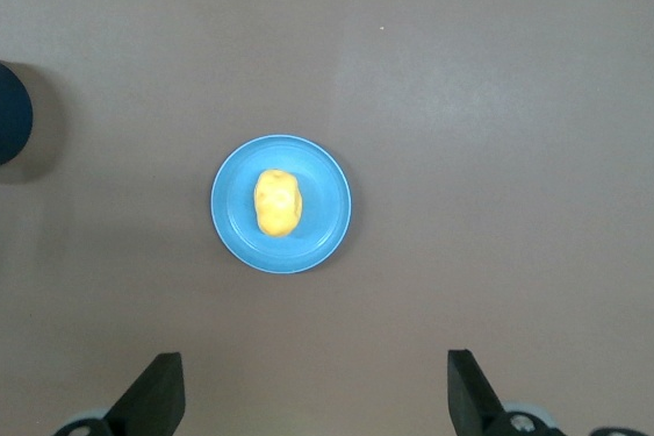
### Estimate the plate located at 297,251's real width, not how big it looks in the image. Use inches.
7.8

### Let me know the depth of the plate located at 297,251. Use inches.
25.9

